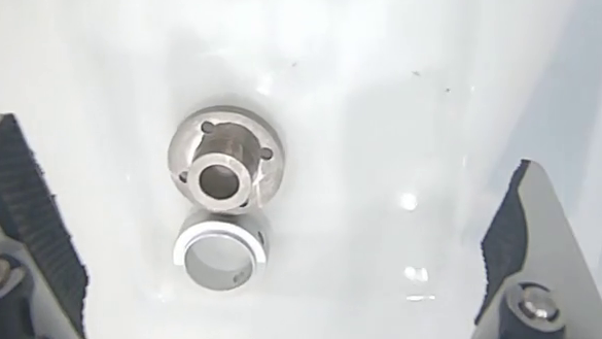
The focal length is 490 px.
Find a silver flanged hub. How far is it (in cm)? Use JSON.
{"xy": [226, 160], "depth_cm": 21.5}
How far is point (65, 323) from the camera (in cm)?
8.5
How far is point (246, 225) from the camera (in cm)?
24.9
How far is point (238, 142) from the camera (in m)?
0.220
